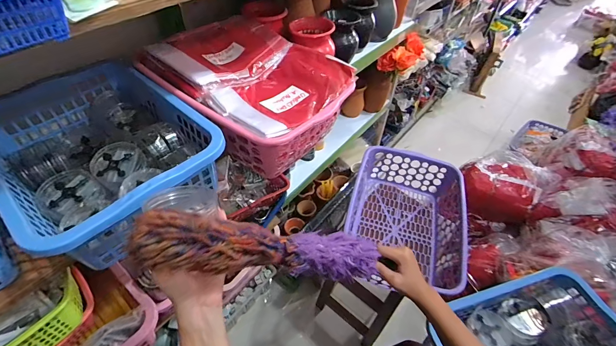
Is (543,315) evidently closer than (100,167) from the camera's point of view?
No

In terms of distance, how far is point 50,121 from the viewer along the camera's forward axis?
0.648m

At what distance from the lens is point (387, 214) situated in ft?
3.351

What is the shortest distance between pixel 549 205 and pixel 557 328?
70.7 centimetres

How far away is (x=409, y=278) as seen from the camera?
0.509 meters

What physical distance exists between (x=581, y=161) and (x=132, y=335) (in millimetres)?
1795

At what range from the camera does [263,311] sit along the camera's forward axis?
1.449m

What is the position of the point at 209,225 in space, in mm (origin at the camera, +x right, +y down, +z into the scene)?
(-110, 58, 339)

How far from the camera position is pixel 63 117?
2.175 feet

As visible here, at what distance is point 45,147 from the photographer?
56.7 cm

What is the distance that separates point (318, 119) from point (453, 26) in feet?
6.056

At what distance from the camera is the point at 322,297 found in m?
1.458

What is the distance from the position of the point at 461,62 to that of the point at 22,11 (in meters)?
2.725

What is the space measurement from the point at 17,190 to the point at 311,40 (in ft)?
2.336

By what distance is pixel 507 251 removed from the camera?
1320mm

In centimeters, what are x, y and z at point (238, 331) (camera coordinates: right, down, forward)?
(-31.1, 70.7, 135.6)

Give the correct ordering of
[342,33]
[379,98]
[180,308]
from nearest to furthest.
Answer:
1. [180,308]
2. [342,33]
3. [379,98]

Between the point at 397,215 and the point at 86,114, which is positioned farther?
the point at 397,215

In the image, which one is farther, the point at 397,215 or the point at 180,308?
the point at 397,215

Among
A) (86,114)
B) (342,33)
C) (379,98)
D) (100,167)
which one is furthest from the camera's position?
(379,98)

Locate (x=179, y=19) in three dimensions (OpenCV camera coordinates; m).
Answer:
(-0.349, -0.418, 0.830)

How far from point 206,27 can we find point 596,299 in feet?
3.739

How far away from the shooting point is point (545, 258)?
3.480 ft
